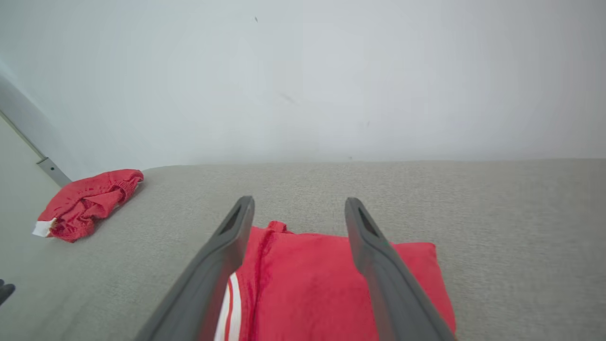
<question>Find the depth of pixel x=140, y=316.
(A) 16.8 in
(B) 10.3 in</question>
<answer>B</answer>
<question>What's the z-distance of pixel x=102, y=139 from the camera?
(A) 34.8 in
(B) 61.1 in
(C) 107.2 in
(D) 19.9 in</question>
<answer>A</answer>
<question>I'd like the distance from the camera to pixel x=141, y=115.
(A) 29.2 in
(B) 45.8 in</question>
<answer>A</answer>
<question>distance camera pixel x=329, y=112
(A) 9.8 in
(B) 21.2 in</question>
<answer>B</answer>
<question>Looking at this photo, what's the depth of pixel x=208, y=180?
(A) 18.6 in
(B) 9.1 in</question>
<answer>A</answer>
